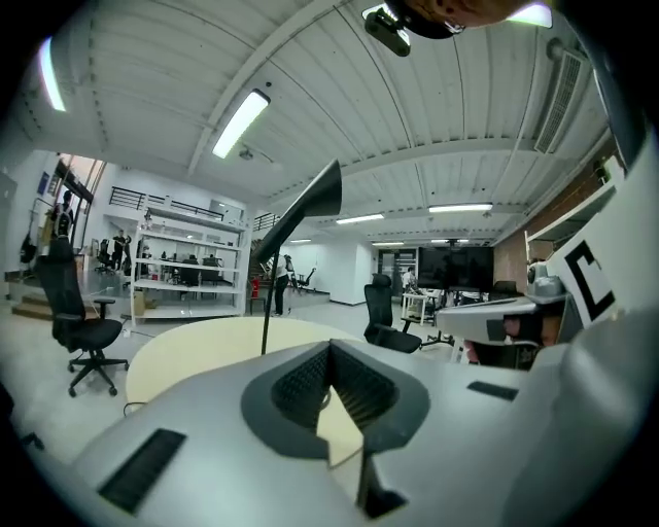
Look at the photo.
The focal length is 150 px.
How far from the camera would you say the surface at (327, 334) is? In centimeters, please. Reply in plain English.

The depth of the surface at (327, 334) is 92.4 centimeters.

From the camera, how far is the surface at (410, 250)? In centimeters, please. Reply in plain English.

Looking through the camera, the surface at (410, 250) is about 506.6 centimeters away.

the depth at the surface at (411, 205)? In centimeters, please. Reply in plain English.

The surface at (411, 205) sits 351.8 centimeters from the camera.

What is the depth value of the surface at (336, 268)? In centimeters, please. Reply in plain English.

The camera is separated from the surface at (336, 268) by 594.7 centimeters.

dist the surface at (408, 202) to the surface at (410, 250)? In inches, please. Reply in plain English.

The straight-line distance between the surface at (408, 202) and the surface at (410, 250) is 85.3 inches.

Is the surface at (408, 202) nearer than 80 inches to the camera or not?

No.

